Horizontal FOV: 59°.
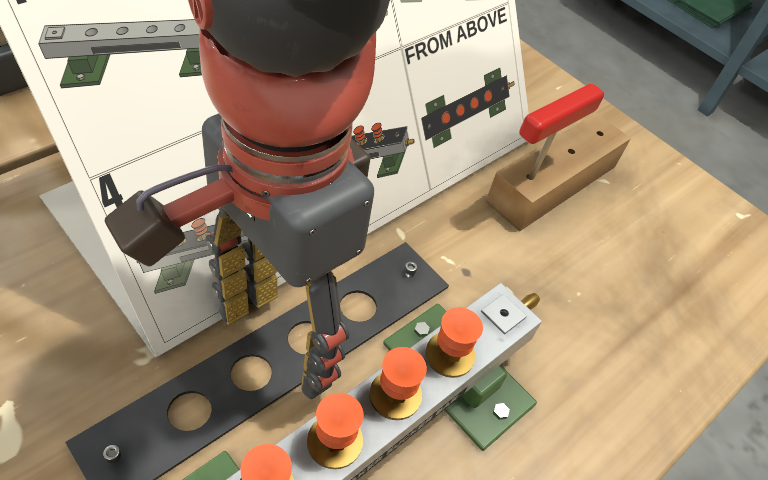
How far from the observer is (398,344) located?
524 millimetres

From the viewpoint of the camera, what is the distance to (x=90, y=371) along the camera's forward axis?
484mm

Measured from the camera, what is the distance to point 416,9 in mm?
563

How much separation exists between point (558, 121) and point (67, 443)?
42.1 centimetres

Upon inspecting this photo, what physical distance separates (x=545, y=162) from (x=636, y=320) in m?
0.161

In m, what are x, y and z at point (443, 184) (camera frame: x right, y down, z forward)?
(0.055, -0.051, 0.633)

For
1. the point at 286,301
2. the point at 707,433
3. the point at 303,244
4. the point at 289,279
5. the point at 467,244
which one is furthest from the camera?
the point at 707,433

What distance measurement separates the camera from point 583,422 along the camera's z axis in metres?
0.509

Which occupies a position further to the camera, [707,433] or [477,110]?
[707,433]

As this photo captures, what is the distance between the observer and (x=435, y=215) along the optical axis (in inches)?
24.42

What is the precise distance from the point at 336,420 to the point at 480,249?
10.13 inches

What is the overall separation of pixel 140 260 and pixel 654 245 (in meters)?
0.481

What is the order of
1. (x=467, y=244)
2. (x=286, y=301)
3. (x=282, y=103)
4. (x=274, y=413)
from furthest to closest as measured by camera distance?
(x=467, y=244)
(x=286, y=301)
(x=274, y=413)
(x=282, y=103)

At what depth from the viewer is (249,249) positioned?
1.555 ft

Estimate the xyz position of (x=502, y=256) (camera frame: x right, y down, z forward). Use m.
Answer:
(0.104, 0.015, 0.600)

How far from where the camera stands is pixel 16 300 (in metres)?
0.512

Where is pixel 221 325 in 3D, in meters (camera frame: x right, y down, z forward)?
(-0.124, 0.065, 0.521)

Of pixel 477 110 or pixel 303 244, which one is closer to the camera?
pixel 303 244

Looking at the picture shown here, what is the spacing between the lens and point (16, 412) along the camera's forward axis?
45.9 centimetres

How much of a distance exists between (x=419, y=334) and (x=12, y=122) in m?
0.421

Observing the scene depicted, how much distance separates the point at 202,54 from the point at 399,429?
0.257m

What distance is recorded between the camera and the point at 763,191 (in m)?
2.014

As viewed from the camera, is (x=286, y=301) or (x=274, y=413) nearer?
(x=274, y=413)
